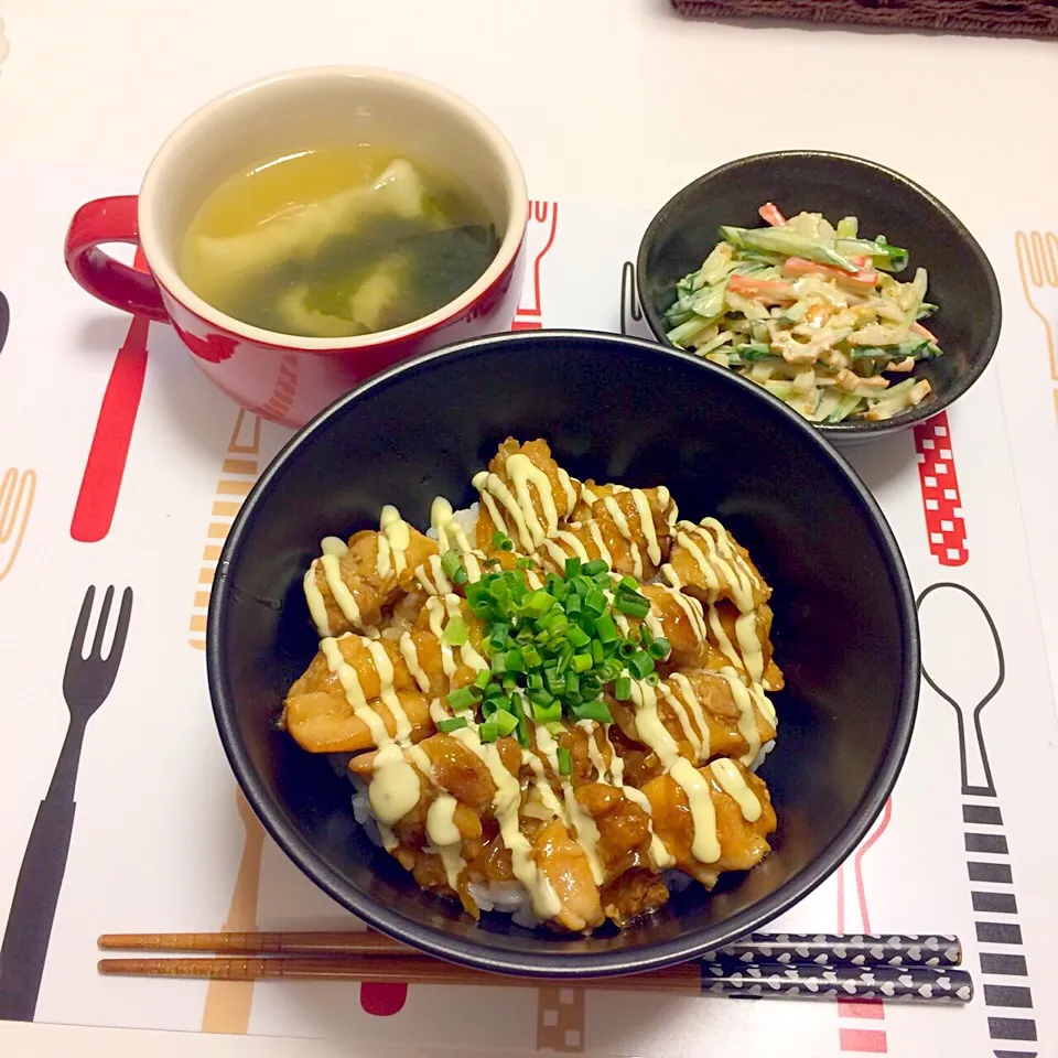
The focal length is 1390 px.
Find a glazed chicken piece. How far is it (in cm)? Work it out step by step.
Pixel: (381, 681)
Endpoints: (289, 730), (481, 628)
Apparent size = √((481 − 289)² + (730 − 628)²) = 217 px
Actual size ≈ 5.2 cm
Distance = focal length × actual size / apparent size = 1390 × 5.2 / 217 = 33.3 cm
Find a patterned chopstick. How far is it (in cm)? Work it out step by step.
Pixel: (641, 982)
Endpoints: (99, 962), (972, 989)
Apparent size = √((972 − 99)² + (989 − 962)²) = 873 px
Actual size ≈ 21.3 cm
Distance = focal length × actual size / apparent size = 1390 × 21.3 / 873 = 33.9 cm
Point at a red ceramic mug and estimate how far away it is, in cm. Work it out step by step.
Pixel: (281, 133)
Endpoints: (83, 285), (519, 166)
Apparent size = √((519 − 83)² + (285 − 166)²) = 452 px
Actual size ≈ 12.4 cm
Distance = focal length × actual size / apparent size = 1390 × 12.4 / 452 = 38.1 cm
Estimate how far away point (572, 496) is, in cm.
36.7
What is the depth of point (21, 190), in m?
0.451
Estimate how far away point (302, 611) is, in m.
0.353
